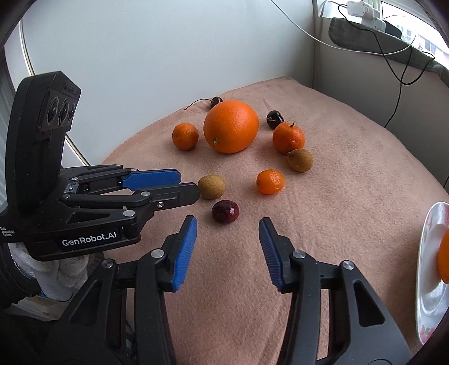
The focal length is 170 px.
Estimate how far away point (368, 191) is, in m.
0.147
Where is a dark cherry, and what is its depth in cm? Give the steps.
Pixel: (225, 210)
Edges: (212, 211), (239, 211)
Size in the image = 239 - 212 = 27 px
True size ≈ 2.4 cm
Depth = focal length × true size / size in the image = 170 × 2.4 / 27 = 15.1 cm
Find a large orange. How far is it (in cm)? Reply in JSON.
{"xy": [231, 123], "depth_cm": 18.0}
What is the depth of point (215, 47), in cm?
24.3
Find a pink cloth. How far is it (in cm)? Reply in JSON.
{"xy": [364, 200], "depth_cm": 14.2}
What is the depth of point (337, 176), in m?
0.168
